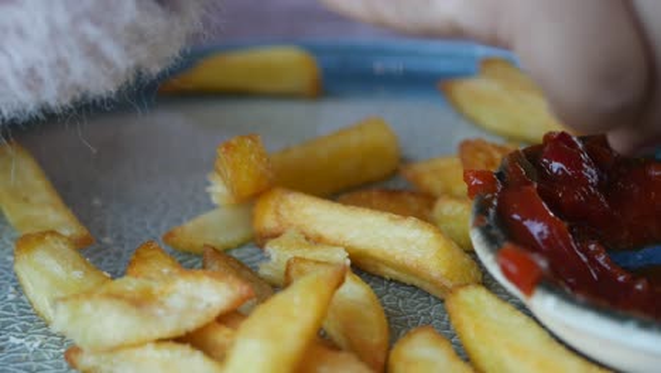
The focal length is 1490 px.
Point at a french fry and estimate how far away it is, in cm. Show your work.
Position in the image: (369, 239)
Edges: (259, 202), (479, 276)
Apparent size = √((479 − 259)² + (276 − 202)²) = 232 px
Actual size ≈ 5.8 cm
Distance = focal length × actual size ÷ apparent size = 1490 × 5.8 ÷ 232 = 37.2 cm
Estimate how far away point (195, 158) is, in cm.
46.1
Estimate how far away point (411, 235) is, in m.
0.37
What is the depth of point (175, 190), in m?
0.44
